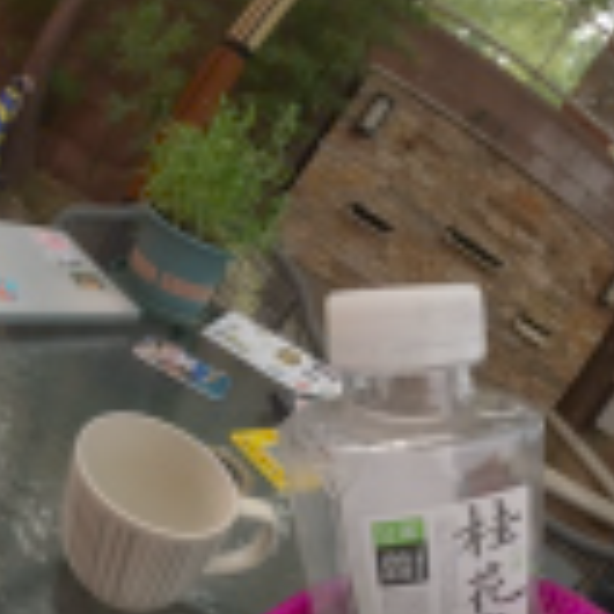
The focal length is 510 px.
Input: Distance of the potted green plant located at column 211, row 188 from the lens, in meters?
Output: About 0.598 m
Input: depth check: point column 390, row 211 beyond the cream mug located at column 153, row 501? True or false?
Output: True
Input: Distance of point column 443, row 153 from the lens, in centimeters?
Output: About 327.4 cm
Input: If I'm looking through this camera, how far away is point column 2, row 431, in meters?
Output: About 0.296 m
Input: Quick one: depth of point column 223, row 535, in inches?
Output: About 8.8 in
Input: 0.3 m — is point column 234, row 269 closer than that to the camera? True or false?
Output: False
